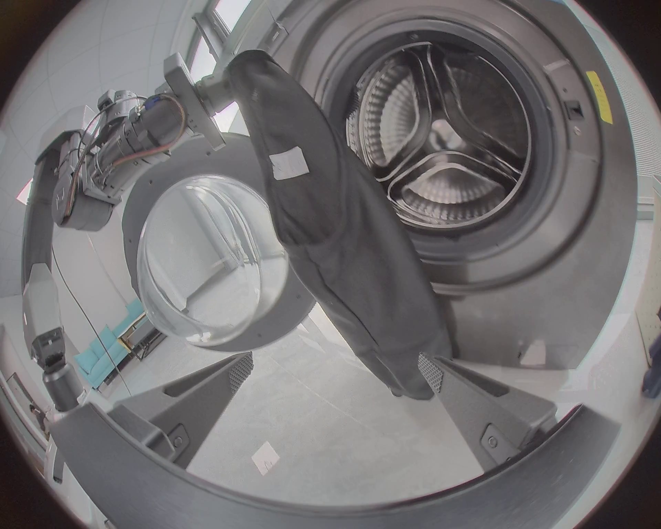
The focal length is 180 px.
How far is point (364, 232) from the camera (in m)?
0.14
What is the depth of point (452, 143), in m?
0.34
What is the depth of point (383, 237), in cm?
14.6
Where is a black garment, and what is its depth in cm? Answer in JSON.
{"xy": [341, 232], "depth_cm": 13.8}
